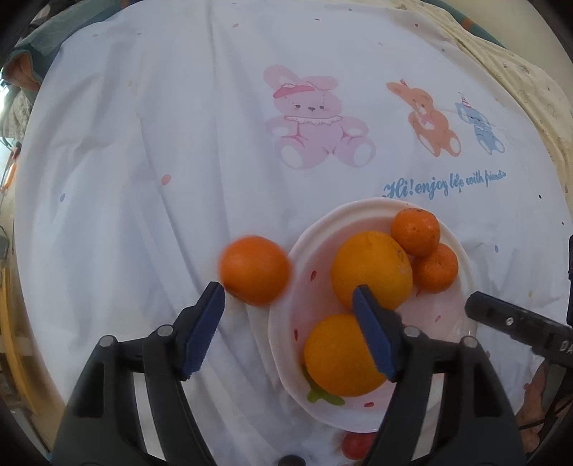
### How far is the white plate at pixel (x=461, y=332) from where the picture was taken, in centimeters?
approx. 15 centimeters

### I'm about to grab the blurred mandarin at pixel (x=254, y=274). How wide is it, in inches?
approx. 2 inches

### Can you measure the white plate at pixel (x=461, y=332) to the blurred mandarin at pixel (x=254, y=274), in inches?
approx. 8 inches

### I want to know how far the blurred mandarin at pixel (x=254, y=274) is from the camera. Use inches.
approx. 5 inches

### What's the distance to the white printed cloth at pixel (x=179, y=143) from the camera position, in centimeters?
approx. 18 centimeters

